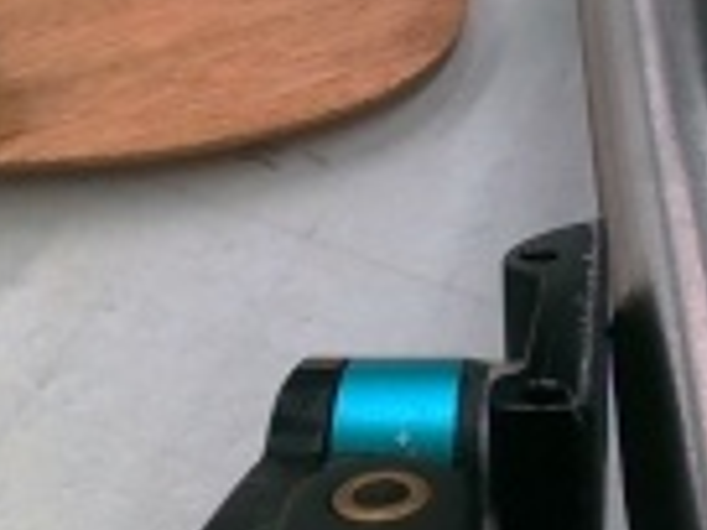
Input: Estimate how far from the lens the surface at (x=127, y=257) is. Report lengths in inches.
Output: Somewhere near 7.3 in.
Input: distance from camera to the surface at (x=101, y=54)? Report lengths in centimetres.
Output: Depth: 19.6 cm.
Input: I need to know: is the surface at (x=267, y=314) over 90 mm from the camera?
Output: Yes
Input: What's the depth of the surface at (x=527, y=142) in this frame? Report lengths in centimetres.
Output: The surface at (x=527, y=142) sits about 18.7 cm away.
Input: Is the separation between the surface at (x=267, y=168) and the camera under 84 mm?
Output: No
